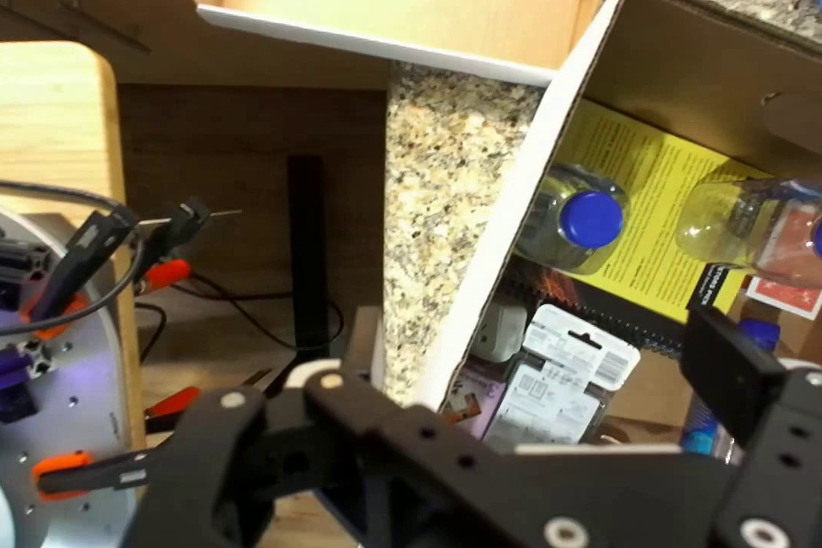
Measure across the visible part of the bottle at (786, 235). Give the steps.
Real size ~ 6.2 cm
Opposite edges: (773, 281), (803, 181)
Apparent size = sqrt((803 - 773)**2 + (281 - 181)**2) = 104 px
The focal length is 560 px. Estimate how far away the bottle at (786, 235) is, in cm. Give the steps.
Depth = focal length * real size / apparent size = 560 * 6.2 / 104 = 33.4 cm
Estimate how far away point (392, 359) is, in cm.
53.2
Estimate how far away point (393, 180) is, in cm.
51.2
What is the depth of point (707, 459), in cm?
9.5
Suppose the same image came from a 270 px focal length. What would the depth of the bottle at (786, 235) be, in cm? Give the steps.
Depth = focal length * real size / apparent size = 270 * 6.2 / 104 = 16.1 cm
